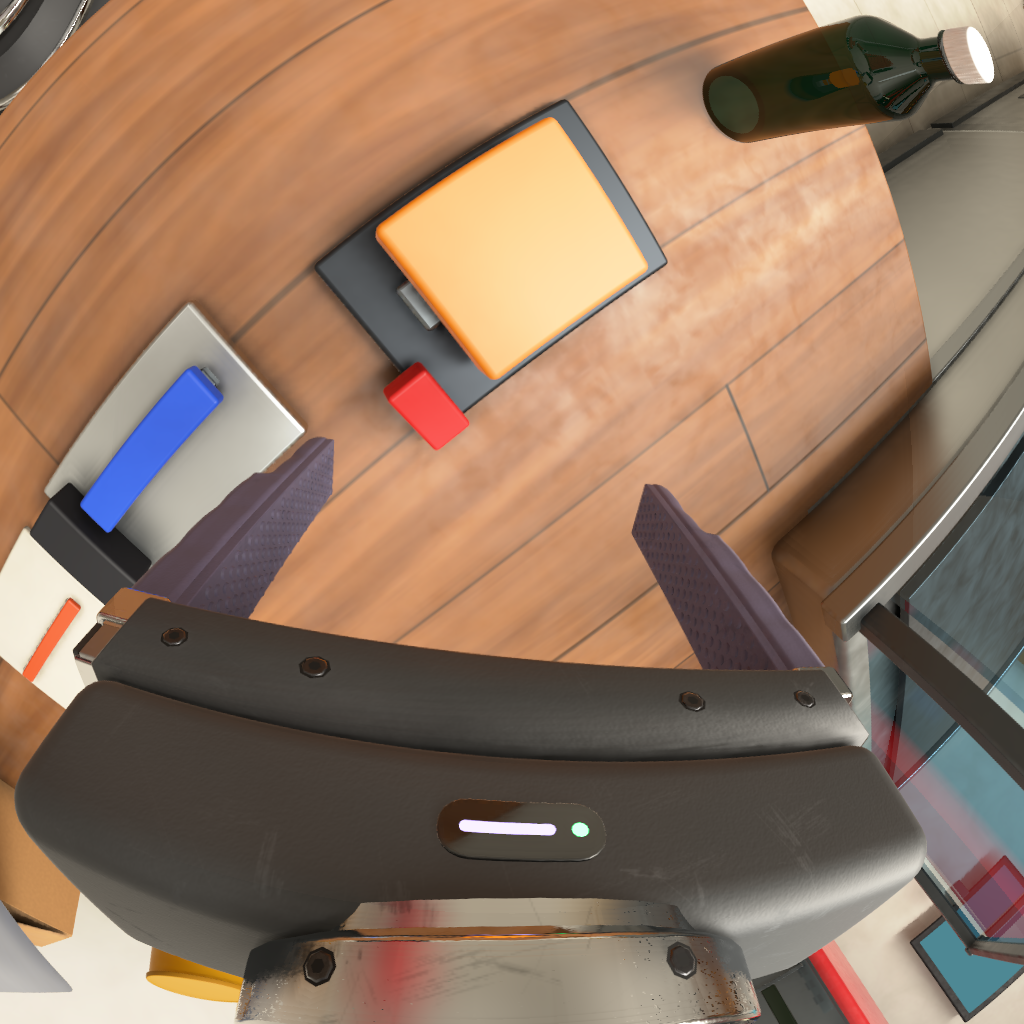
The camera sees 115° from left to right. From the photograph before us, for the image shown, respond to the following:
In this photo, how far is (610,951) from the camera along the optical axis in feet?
0.102

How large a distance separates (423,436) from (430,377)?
4.2cm

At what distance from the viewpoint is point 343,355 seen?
1.019ft

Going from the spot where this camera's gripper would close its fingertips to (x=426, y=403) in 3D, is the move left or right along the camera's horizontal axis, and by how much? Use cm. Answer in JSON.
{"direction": "left", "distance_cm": 4.3}

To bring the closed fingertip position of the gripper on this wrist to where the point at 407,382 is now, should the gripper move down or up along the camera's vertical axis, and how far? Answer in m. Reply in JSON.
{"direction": "up", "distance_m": 0.067}

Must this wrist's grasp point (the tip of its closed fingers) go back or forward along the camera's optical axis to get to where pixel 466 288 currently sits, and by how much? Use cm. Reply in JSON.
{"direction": "forward", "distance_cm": 4.6}

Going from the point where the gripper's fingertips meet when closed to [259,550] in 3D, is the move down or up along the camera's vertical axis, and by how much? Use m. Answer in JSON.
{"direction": "down", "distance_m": 0.021}

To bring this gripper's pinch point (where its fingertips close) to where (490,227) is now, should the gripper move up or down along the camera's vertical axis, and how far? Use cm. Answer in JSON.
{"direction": "up", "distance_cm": 14.1}

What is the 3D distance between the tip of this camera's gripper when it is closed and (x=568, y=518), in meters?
0.211

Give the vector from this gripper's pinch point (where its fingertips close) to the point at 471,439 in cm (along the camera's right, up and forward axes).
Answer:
(-1.9, 4.1, 15.3)

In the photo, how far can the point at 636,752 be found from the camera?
0.064 meters

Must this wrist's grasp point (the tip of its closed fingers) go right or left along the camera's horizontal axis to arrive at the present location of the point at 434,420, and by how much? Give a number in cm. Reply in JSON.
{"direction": "left", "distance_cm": 3.9}

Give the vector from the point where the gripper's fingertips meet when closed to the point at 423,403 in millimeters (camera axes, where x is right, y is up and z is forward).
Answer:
(-44, 56, 96)

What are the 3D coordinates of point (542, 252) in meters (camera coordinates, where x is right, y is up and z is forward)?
(0.017, 0.142, 0.255)

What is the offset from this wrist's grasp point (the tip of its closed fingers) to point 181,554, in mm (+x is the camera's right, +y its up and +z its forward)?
(-68, -20, -105)

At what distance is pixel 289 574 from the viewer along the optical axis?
0.367 metres

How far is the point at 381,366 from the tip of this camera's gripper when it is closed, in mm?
161

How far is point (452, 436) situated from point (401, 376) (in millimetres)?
54

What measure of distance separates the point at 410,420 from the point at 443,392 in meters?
0.027

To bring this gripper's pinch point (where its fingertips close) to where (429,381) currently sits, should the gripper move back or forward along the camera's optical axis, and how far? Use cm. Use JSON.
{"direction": "forward", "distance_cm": 8.8}
